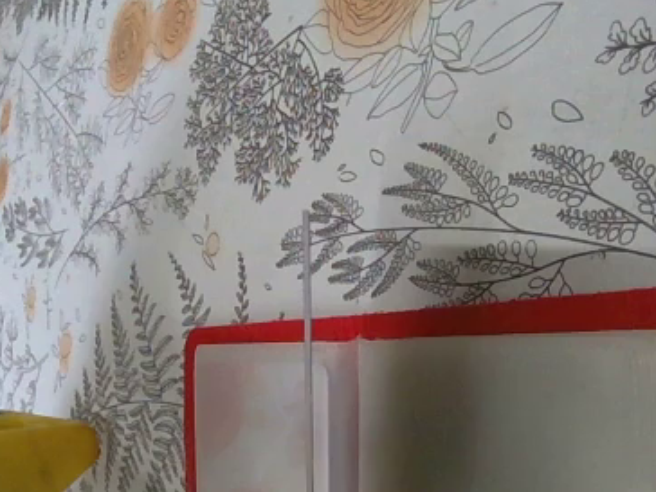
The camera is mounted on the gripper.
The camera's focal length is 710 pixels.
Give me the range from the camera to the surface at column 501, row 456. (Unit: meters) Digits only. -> 0.121
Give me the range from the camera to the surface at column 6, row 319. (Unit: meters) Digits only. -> 0.377
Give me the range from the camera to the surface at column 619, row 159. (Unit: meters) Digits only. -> 0.119
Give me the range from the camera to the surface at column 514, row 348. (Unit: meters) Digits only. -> 0.123
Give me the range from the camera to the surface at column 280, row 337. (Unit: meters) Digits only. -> 0.175
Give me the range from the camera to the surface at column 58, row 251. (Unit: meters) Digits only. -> 0.324
